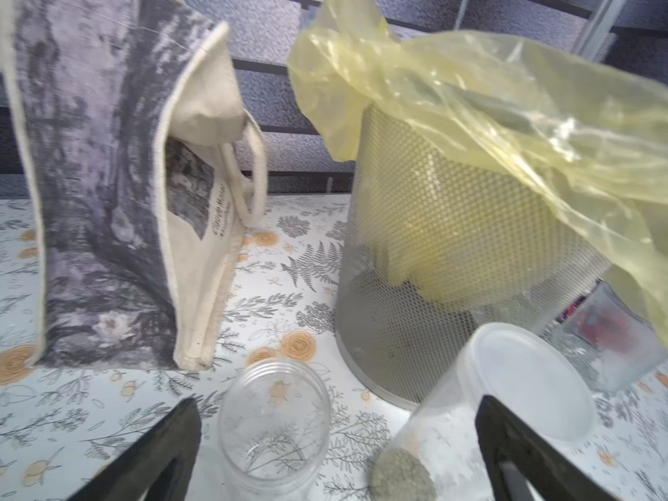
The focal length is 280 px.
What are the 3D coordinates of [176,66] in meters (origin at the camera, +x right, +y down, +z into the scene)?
(-0.100, -0.110, 0.179)

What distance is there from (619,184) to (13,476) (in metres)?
0.397

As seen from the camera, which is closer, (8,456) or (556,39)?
(8,456)

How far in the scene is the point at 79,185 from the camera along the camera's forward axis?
242 mm

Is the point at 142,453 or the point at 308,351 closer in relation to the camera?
the point at 142,453

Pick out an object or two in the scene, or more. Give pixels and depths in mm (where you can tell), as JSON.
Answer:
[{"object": "cloth tote", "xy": [104, 218], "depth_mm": 236}, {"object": "mesh bin", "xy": [429, 243]}, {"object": "lidded jar", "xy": [533, 380], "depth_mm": 134}, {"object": "ribbed jar", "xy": [611, 343], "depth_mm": 296}, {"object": "lidless jar", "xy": [275, 426], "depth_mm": 257}]

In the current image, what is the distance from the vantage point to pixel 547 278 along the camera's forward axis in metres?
0.182

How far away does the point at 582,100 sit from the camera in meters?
0.104

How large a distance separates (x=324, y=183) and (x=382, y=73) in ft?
1.687

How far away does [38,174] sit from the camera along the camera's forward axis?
0.719 ft

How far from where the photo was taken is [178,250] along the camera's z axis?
264mm

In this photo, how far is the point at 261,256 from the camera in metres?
0.423

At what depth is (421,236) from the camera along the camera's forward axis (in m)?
0.198

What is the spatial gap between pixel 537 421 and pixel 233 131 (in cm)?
29.3

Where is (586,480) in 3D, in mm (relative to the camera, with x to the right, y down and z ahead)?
(55, 47, 62)

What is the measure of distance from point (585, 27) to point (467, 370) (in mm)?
858

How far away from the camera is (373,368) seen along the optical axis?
0.289 m

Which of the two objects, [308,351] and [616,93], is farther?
[308,351]
